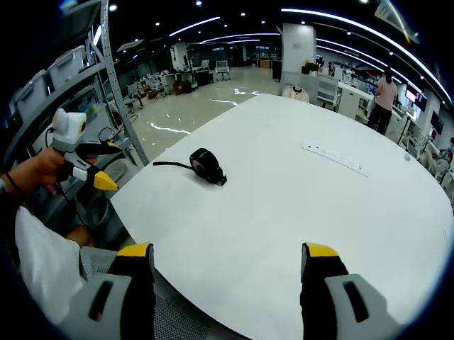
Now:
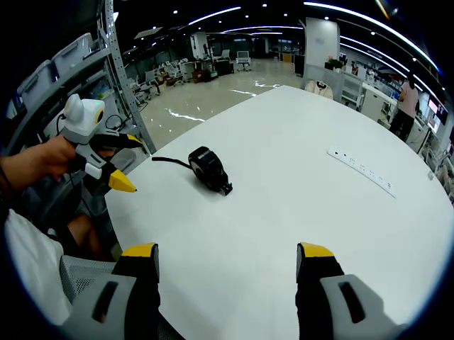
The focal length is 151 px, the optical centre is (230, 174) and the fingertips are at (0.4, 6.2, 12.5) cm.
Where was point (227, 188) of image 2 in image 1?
[222, 179]
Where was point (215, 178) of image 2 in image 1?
[213, 172]
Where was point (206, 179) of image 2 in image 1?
[205, 174]
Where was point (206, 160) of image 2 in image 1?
[205, 158]
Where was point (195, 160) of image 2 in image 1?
[196, 159]
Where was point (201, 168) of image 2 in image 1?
[202, 164]
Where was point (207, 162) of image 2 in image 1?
[206, 159]
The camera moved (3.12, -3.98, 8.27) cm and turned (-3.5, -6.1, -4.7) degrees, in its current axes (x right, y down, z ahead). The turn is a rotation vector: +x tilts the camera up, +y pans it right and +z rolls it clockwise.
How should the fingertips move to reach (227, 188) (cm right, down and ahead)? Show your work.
Match in image 1: (222, 179)
Lens distortion: small
With the camera's turn undone = (222, 179) rotated by (3.5, 6.1, 4.7) degrees = (238, 170)
Disparity in y = 170 - 188 = -18 px
Pixels from centre = 170 - 174 = -4 px
Depth = (focal length * move down - pixels from centre * move ahead) / disparity = (151 * (-3.98) - (-4) * 8.27) / (-18) = (-600.98 - (-33.08)) / (-18) = -567.9 / (-18) = 31.5 cm
Right of the camera = (x - centre x) * depth / focal length = (227 - 230) * 31.5 / 151 = -0.6 cm
Down from the camera = (y - centre y) * depth / focal length = (188 - 174) * 31.5 / 151 = 2.9 cm
Offset = (right, down, depth) - fingertips = (-0.6, 2.9, 31.5) - (0.4, 6.2, 12.5) = (-1.0, -3.3, 19.0) cm
Would the fingertips close on that exact spot? no
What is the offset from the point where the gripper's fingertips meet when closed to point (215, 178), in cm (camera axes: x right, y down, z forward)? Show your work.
Match in image 1: (213, 172)
Lens distortion: small
With the camera's turn undone = (213, 172) rotated by (3.5, 6.1, 4.7) degrees = (230, 162)
Disparity in y = 162 - 178 = -16 px
Pixels from centre = 162 - 174 = -12 px
Depth = (focal length * move down - pixels from centre * move ahead) / disparity = (151 * (-3.98) - (-12) * 8.27) / (-16) = (-600.98 - (-99.24)) / (-16) = -501.74 / (-16) = 31.4 cm
Right of the camera = (x - centre x) * depth / focal length = (215 - 230) * 31.4 / 151 = -3.1 cm
Down from the camera = (y - centre y) * depth / focal length = (178 - 174) * 31.4 / 151 = 0.8 cm
Offset = (right, down, depth) - fingertips = (-3.1, 0.8, 31.4) - (0.4, 6.2, 12.5) = (-3.5, -5.4, 18.9) cm
Would the fingertips close on that exact spot? no
